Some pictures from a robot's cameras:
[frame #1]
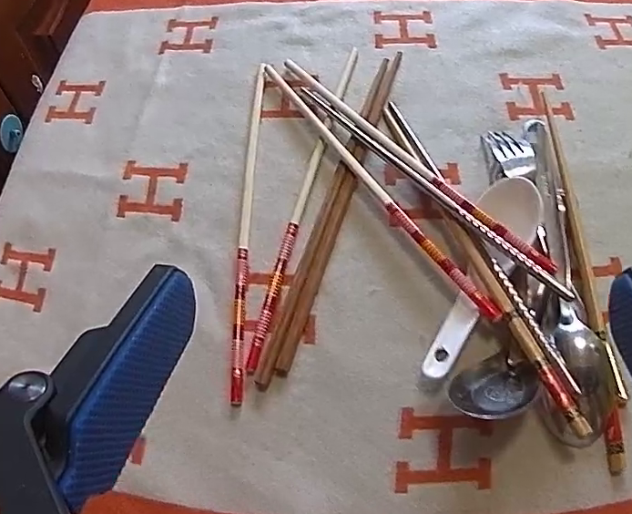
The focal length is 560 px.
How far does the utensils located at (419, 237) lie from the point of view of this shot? 0.30 m.
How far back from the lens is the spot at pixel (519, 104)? 0.35 m.
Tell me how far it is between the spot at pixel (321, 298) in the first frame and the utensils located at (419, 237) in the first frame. 0.06 m.
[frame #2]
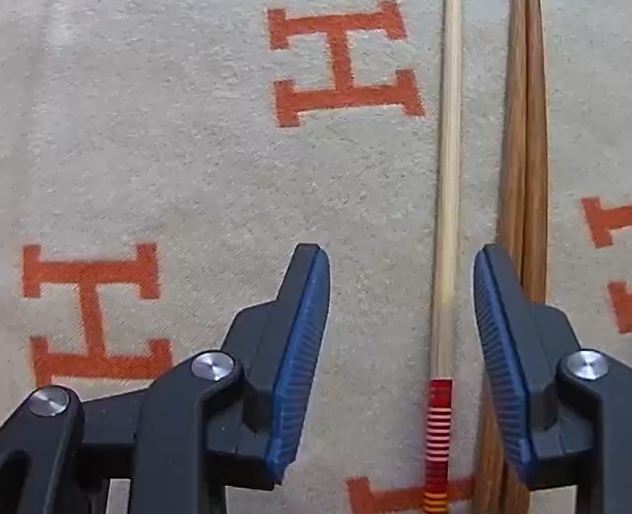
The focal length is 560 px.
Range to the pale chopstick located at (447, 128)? 0.16 m.
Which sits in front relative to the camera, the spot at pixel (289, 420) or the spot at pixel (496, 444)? The spot at pixel (289, 420).
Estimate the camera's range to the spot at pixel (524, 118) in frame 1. 0.35 m.
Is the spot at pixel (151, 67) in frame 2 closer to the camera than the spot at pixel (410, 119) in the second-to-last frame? Yep.
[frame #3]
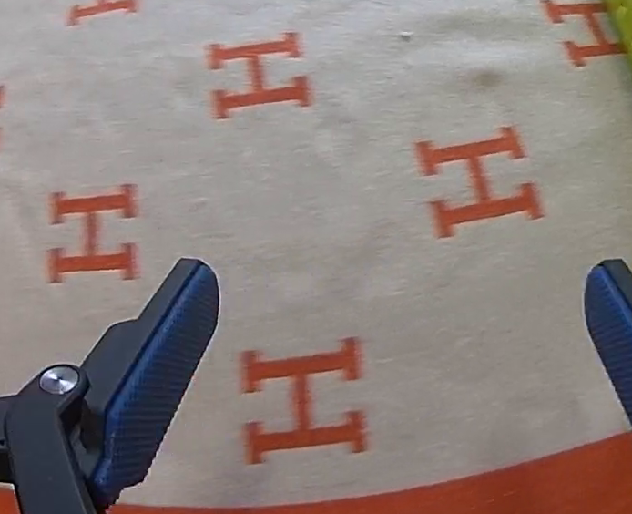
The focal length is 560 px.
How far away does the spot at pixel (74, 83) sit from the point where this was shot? 0.27 m.
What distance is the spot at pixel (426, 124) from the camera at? 0.24 m.
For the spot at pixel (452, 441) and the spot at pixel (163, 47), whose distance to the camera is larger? The spot at pixel (163, 47).
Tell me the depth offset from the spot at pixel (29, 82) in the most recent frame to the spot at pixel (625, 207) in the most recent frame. -0.06 m.
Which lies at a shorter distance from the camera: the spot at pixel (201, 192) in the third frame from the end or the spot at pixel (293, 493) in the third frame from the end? The spot at pixel (293, 493) in the third frame from the end.
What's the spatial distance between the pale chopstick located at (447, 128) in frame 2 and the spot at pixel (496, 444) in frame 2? 0.09 m.
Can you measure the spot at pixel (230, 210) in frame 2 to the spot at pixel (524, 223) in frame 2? 0.09 m.
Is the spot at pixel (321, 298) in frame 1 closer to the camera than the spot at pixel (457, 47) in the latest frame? Nope.
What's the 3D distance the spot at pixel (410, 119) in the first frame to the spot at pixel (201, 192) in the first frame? 0.14 m.
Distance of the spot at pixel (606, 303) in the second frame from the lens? 0.15 m.
